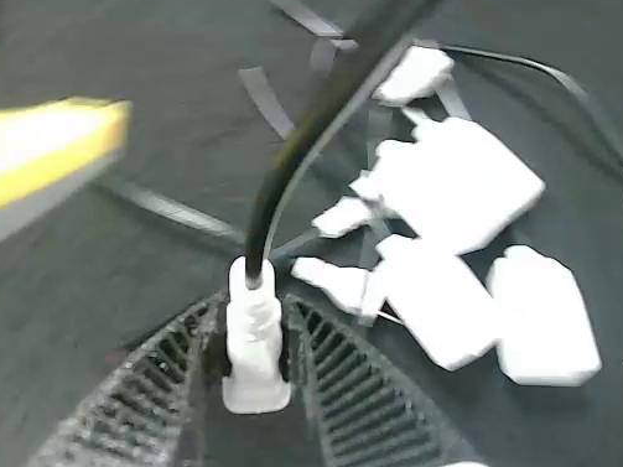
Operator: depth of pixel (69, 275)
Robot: 10.4 in.
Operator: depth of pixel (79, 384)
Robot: 9.5 in.
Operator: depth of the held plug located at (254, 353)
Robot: 4.9 in.
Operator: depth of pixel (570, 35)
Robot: 12.4 in.
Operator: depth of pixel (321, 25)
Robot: 12.8 in.
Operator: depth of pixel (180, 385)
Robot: 3.9 in.
